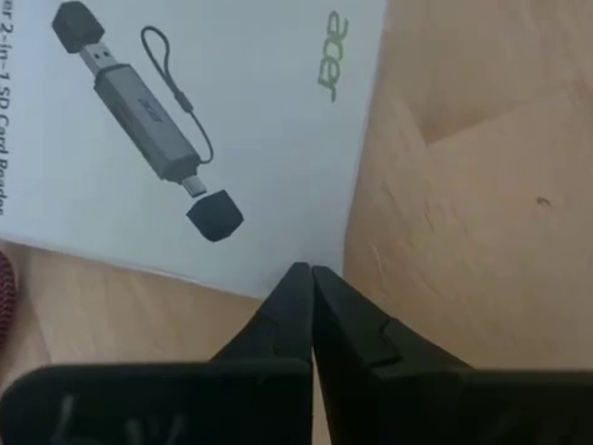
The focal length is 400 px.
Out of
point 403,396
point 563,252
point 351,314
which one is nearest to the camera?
point 403,396

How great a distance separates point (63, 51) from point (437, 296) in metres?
0.140

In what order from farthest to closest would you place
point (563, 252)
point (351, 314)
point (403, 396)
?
1. point (563, 252)
2. point (351, 314)
3. point (403, 396)

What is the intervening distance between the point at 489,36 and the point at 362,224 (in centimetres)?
6.8

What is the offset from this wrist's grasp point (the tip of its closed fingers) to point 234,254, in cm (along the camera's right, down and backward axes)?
(-2.5, -0.8, -1.2)

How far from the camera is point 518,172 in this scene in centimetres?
11.8

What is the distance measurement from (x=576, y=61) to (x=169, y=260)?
0.135 meters

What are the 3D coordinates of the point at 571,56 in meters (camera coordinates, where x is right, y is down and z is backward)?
(0.080, -0.048, -0.118)

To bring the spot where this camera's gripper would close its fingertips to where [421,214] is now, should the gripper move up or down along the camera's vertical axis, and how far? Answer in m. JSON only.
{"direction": "up", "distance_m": 0.020}

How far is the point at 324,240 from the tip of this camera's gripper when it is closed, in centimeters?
1.6

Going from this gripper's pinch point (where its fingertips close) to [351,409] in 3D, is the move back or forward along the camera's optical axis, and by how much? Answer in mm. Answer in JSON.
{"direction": "back", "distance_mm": 39}

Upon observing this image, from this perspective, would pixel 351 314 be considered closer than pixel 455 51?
Yes

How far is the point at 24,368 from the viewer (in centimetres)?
13.1

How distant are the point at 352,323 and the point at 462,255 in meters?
0.059

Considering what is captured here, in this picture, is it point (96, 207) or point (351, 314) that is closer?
point (351, 314)

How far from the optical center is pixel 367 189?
0.399ft

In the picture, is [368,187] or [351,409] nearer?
[351,409]

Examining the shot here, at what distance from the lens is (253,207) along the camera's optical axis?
0.400 feet

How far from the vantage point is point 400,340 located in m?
0.068

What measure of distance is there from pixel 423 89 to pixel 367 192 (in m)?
0.036

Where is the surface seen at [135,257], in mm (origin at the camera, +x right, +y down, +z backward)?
(-52, 11, -126)

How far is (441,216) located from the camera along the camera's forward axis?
0.390 feet

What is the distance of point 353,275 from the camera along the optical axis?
0.120 metres

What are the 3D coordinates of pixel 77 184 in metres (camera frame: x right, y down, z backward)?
(-0.072, -0.012, -0.127)

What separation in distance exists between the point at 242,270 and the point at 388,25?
0.291 feet

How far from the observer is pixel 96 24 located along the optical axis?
0.409 ft

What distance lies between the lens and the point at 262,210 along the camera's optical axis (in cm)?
12.2
